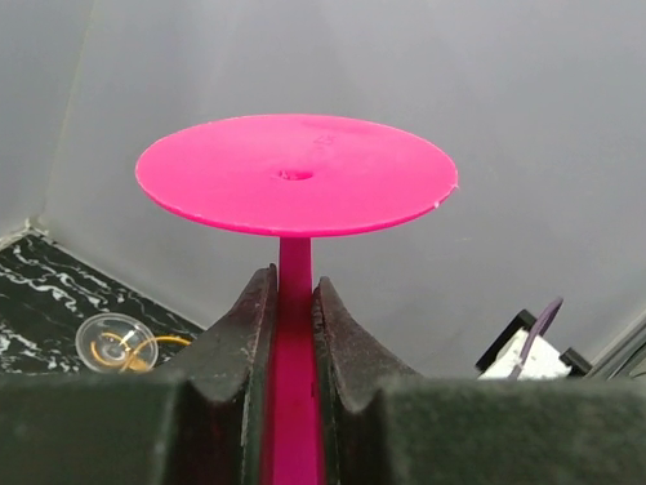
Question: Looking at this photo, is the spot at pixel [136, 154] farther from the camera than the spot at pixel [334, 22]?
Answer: Yep

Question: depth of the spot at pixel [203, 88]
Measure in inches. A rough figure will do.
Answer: 32 in

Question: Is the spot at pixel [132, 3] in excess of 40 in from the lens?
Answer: Nope

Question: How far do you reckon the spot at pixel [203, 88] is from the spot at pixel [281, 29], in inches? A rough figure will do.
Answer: 7 in

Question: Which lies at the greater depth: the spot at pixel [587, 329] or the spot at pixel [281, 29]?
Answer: The spot at pixel [587, 329]

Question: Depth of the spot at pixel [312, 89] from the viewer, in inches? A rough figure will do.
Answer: 30 in

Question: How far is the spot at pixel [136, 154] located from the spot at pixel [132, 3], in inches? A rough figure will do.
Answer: 10 in

